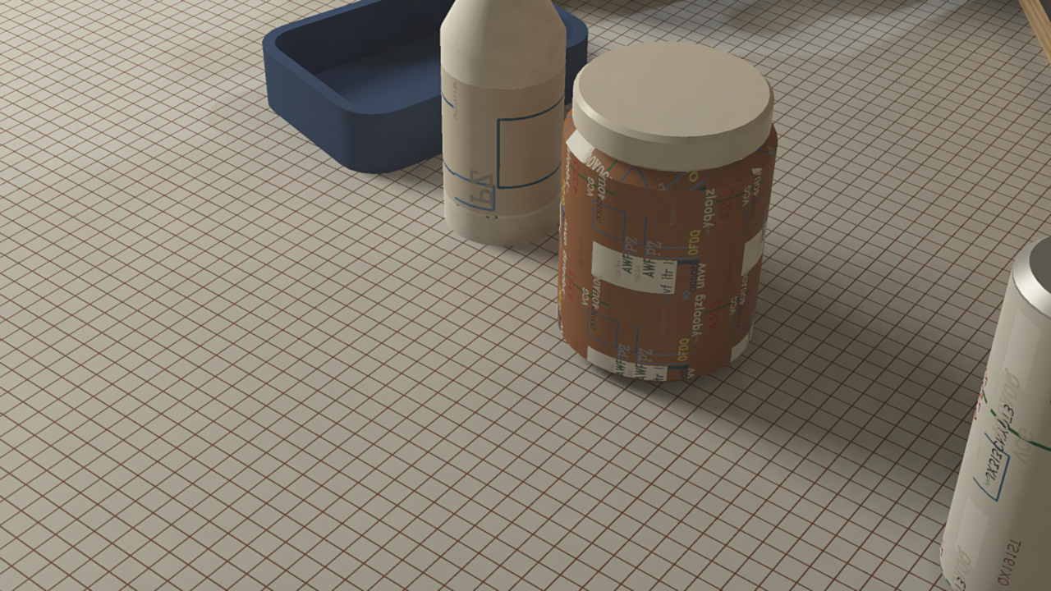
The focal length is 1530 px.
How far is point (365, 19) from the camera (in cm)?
81.7
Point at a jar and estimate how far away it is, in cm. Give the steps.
Pixel: (664, 209)
Opposite edges: (638, 379), (683, 42)
Size in the image = sqrt((683 - 638)^2 + (379 - 42)^2) = 340 px
Physical size ≈ 13.5 cm
Distance = focal length * physical size / size in the image = 1530 * 13.5 / 340 = 60.8 cm
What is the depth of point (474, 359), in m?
0.63
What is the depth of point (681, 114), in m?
0.56
